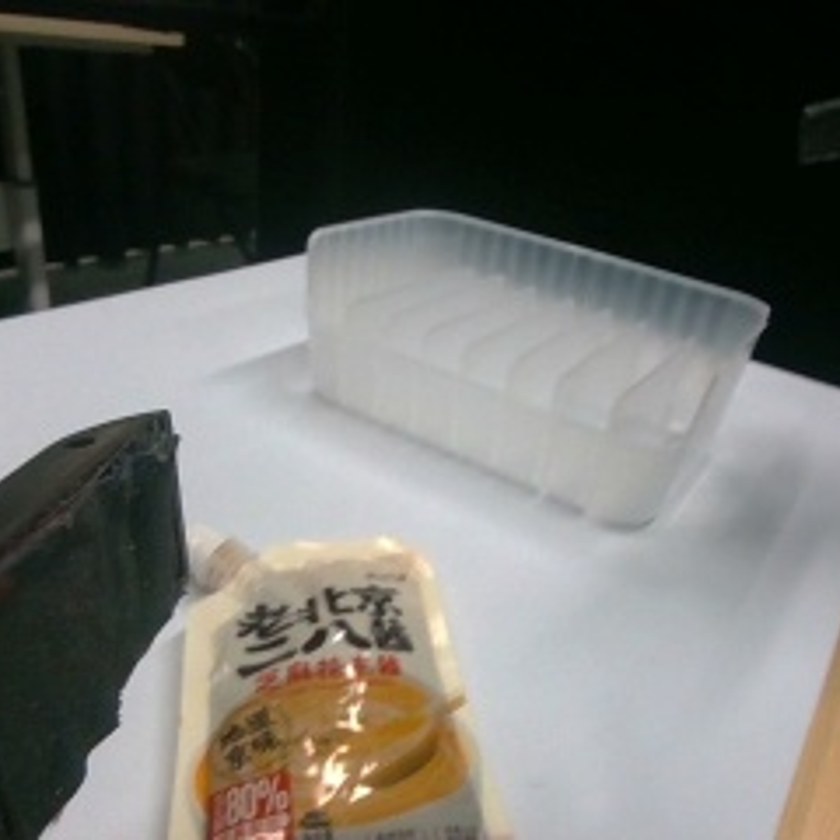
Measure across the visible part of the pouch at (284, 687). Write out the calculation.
Real size ≈ 8.9 cm
Opposite edges: (183, 687), (460, 687)
Size in the image = 460 - 183 = 277 px
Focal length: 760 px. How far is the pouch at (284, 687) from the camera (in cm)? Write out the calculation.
Depth = focal length × real size / size in the image = 760 × 8.9 / 277 = 24.4 cm
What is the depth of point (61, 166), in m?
2.173
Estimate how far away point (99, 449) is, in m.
0.074
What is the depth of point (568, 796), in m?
0.235
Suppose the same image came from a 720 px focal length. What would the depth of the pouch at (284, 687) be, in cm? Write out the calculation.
Depth = focal length × real size / size in the image = 720 × 8.9 / 277 = 23.1 cm
